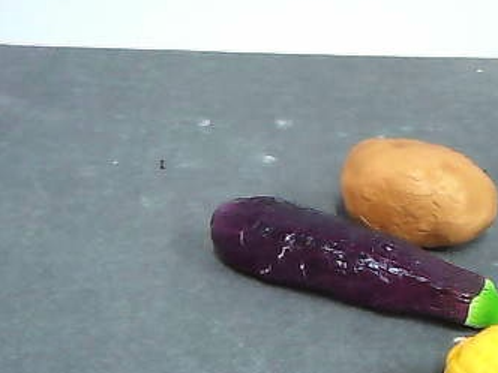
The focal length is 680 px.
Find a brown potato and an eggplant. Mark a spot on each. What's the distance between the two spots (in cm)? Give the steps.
Brown potato: at (422, 192), depth ≈ 37.5 cm
Eggplant: at (281, 241), depth ≈ 34.7 cm
Gap in the image plane ≈ 8.2 cm
Depth gap = 37.5 − 34.7 = 2.8 cm
Distance = √(gap in the image plane² + depth gap²) = √(8.2² + 2.8²) = 8.7 cm
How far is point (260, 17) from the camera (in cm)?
70.0
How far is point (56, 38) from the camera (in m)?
0.69
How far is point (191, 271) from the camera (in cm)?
37.1
